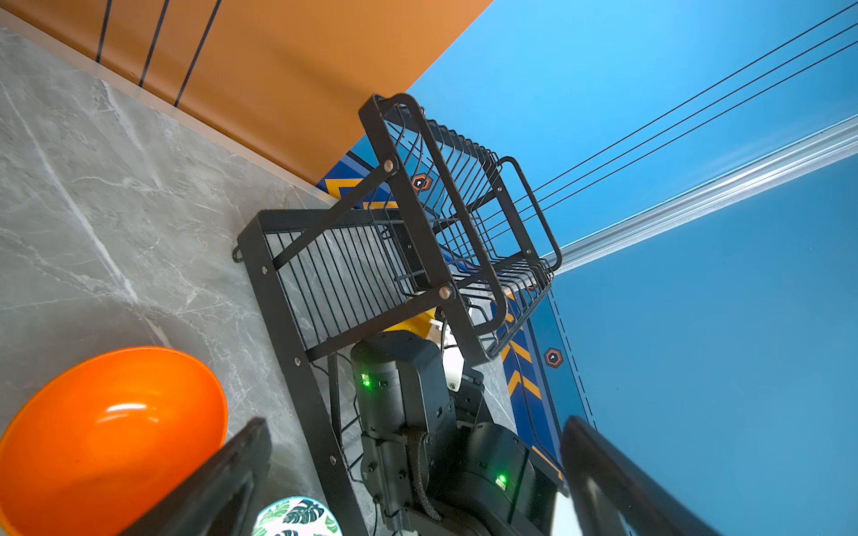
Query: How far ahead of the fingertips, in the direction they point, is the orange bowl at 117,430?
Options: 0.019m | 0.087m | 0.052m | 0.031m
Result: 0.087m
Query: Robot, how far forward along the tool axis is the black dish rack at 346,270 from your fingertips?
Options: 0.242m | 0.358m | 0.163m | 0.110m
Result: 0.358m
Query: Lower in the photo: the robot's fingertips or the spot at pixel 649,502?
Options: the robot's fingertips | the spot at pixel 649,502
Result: the spot at pixel 649,502
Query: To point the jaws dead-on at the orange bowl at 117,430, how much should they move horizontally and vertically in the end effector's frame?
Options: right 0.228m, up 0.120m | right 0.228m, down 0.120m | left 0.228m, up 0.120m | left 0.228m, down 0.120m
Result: left 0.228m, down 0.120m
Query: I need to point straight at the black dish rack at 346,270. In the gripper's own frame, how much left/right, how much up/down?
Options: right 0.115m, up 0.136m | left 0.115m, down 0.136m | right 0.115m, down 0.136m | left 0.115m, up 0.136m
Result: left 0.115m, down 0.136m
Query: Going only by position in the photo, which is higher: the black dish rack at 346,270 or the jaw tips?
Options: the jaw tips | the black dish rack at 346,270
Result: the black dish rack at 346,270
